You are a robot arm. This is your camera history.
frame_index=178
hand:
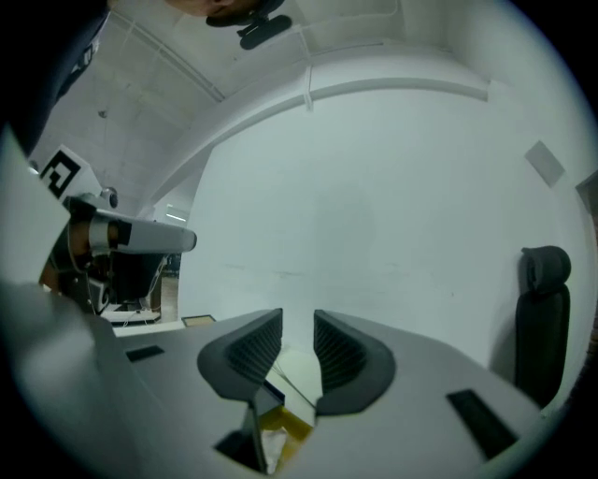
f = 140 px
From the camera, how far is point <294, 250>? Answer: about 52.5 centimetres
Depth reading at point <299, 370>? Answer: about 33.2 centimetres
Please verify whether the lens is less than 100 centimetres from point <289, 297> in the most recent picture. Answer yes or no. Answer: yes
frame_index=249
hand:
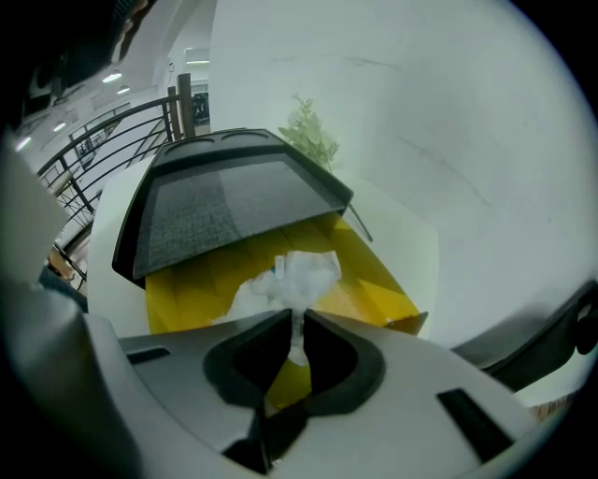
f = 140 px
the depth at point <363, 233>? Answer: about 21.6 centimetres
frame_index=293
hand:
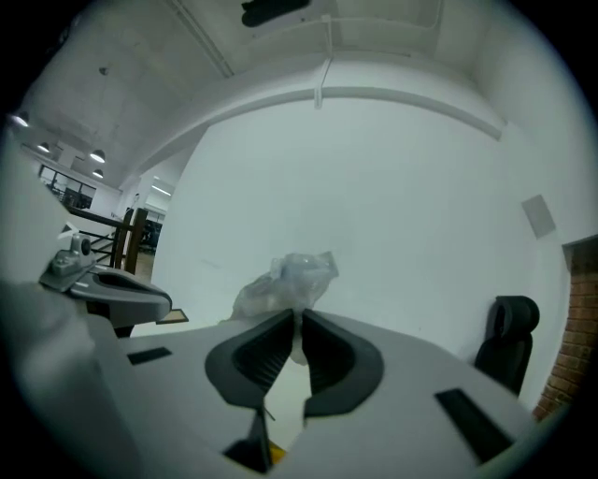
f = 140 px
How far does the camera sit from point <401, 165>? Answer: about 44.6 centimetres
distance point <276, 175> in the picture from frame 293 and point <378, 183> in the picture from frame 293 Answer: about 41.9 centimetres
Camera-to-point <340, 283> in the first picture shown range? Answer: about 43.5 centimetres
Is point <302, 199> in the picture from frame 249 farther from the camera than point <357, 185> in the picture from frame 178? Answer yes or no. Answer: no
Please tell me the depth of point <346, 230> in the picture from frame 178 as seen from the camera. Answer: about 46.4 centimetres
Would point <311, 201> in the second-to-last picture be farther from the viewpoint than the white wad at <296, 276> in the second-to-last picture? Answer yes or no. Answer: yes
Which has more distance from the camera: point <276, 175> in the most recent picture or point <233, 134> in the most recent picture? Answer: point <233, 134> in the most recent picture
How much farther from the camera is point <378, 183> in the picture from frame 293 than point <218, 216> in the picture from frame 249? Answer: 34.4 centimetres
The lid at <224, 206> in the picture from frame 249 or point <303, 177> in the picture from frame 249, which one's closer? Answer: the lid at <224, 206> in the picture from frame 249
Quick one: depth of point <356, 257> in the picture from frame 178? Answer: about 43.3 centimetres
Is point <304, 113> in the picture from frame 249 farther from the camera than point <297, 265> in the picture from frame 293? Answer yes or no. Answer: yes
